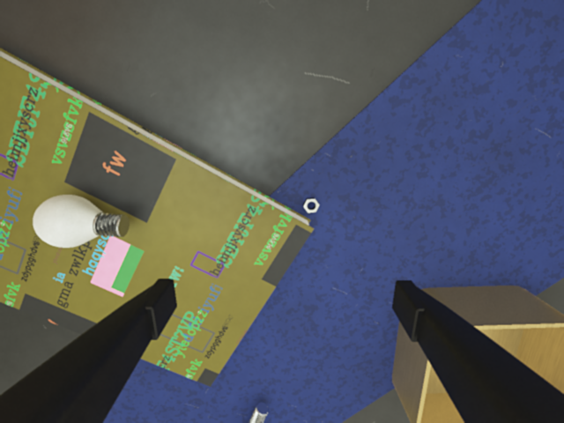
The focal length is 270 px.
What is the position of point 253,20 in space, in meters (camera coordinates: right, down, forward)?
(-0.017, -0.115, 0.164)

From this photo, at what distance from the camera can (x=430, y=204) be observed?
0.198 metres

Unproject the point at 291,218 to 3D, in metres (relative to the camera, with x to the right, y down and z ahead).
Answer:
(0.006, 0.005, 0.180)

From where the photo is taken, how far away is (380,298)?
0.222 meters

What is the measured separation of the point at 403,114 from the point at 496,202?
98mm

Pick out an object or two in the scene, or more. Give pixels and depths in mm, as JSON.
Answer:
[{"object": "tray", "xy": [482, 315], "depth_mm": 187}, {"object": "bulb", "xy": [75, 221], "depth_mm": 151}, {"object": "book", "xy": [164, 239], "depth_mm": 183}, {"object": "nut", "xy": [310, 209], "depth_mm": 195}]

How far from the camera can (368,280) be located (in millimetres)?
217

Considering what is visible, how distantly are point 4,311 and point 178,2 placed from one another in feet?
0.887

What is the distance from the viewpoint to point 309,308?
0.224 metres

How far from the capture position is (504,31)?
0.166m

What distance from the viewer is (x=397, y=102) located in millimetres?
177

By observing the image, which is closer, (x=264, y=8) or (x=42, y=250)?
(x=264, y=8)

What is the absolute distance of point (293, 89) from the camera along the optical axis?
0.176 m

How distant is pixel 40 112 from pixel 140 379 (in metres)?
0.224

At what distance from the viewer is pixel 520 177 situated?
0.635 feet

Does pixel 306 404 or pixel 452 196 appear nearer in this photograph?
pixel 452 196

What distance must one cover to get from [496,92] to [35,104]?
0.922 feet

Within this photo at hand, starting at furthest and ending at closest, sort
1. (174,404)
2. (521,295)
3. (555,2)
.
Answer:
(174,404) → (521,295) → (555,2)
